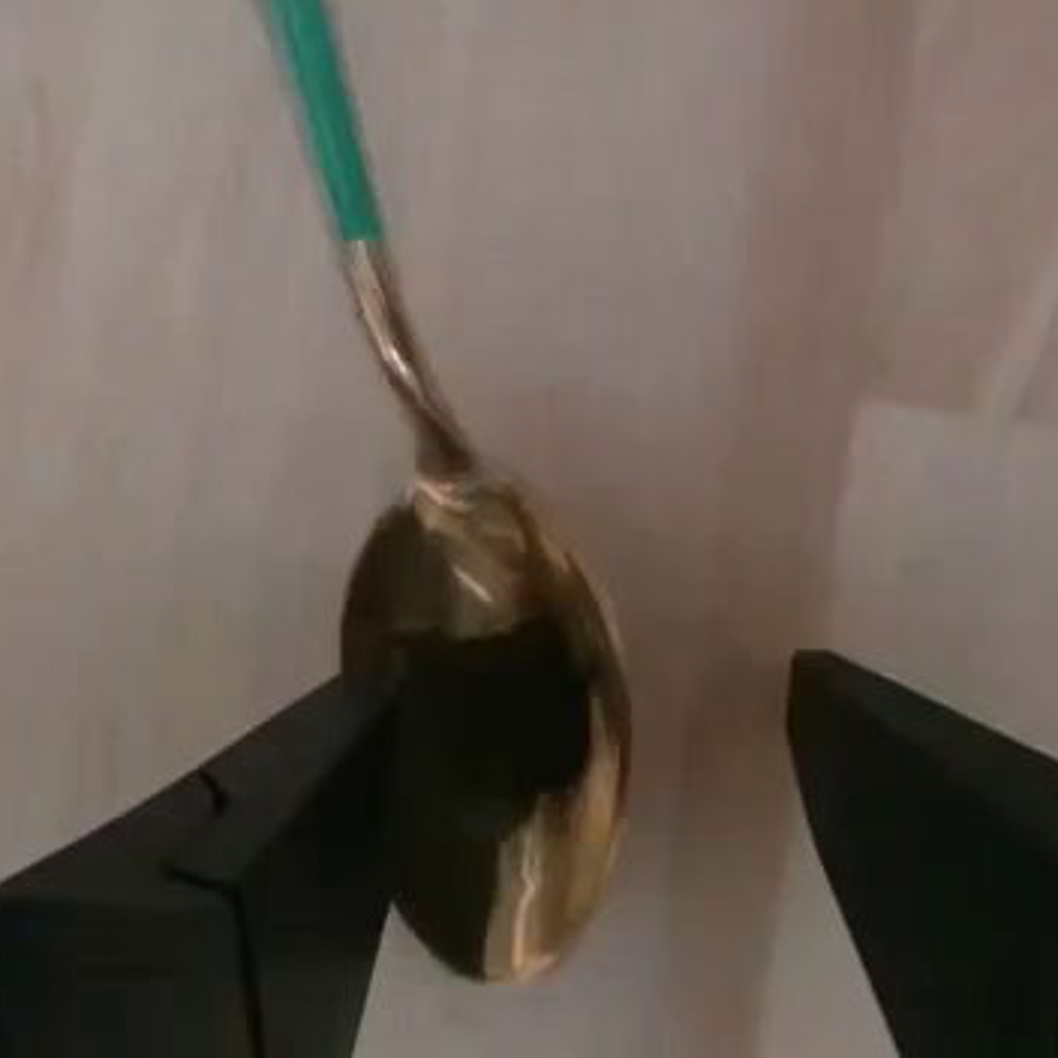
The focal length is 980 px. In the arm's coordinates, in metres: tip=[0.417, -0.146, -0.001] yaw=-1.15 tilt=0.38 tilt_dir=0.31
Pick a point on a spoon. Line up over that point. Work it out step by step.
Spoon: pixel (473, 632)
Spot straight below the gripper: (608, 695)
Offset right in the picture ≈ -0.016 m
Offset up in the picture ≈ 0.007 m
Picture right, in the arm's axes = (cos(yaw), sin(yaw)) = (cos(-1.15), sin(-1.15)) = (0.408, -0.913)
Picture up, in the arm's axes = (-sin(yaw), cos(yaw)) = (0.913, 0.408)
Move = offset right × picture right + offset up × picture up = -0.016 × (0.408, -0.913) + 0.007 × (0.913, 0.408) = (0.000, 0.017) m
Target = tip + move = (0.417, -0.146) + (0.000, 0.017) = (0.417, -0.129) m
Distance to move = √(0.000² + 0.017²) = 0.017 m
Lined up to begin with (within 0.02 m)? 0.017 < 0.02, so yes
